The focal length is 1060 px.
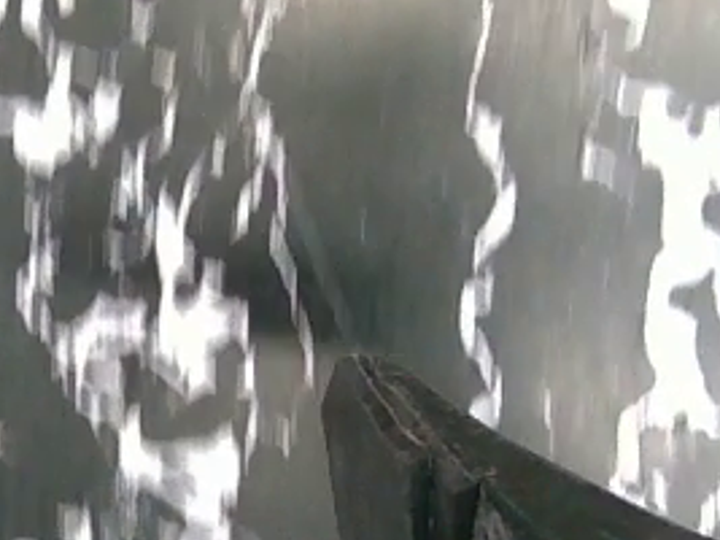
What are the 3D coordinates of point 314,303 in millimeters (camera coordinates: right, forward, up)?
(-10, 223, -7)

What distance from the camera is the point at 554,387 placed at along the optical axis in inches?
8.85

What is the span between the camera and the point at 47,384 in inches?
9.04

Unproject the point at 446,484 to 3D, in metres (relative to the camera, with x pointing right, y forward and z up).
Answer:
(0.007, 0.097, -0.019)

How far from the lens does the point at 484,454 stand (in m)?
0.106

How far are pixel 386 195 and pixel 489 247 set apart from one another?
0.023 meters

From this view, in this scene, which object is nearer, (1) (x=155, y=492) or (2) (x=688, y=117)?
(2) (x=688, y=117)

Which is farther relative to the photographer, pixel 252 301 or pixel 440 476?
pixel 252 301

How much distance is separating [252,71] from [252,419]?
7.4 cm

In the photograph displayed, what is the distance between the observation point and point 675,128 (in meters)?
0.214

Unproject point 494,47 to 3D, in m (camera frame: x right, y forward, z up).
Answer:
(0.025, 0.212, 0.043)

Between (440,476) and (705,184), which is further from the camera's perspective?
(705,184)

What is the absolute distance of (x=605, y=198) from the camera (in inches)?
8.54

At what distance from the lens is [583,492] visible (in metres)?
0.098

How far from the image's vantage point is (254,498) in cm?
23.2

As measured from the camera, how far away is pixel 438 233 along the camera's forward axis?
21.9 cm

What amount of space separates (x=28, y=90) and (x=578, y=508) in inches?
6.39

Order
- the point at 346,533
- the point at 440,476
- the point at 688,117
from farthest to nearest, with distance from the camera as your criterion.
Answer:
1. the point at 688,117
2. the point at 346,533
3. the point at 440,476

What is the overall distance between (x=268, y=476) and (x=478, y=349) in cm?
5.3

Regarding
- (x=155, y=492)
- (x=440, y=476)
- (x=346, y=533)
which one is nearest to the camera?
(x=440, y=476)

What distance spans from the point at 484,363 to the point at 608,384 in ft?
0.080

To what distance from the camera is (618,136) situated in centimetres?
21.4

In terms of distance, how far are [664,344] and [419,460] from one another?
0.130 metres
